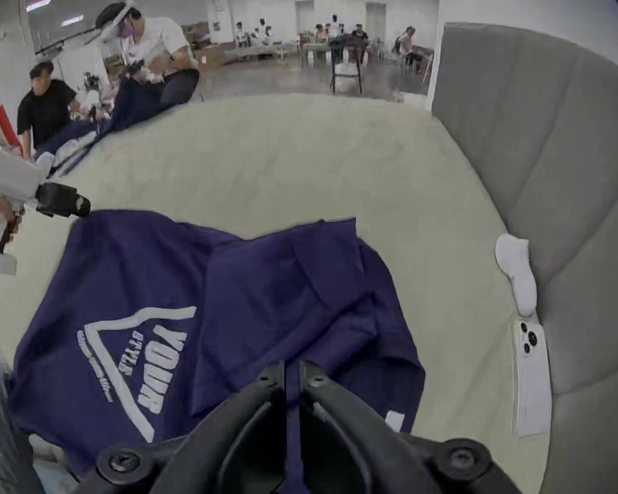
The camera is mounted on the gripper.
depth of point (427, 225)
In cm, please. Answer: Looks like 34.0 cm.
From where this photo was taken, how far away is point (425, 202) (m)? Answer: The depth is 0.376 m.
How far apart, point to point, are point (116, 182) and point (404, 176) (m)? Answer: I get 0.680 m.
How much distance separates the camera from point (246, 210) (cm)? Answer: I'd estimate 35.8 cm.
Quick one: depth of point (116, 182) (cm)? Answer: 45.4 cm, roughly.
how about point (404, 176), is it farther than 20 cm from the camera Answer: Yes.
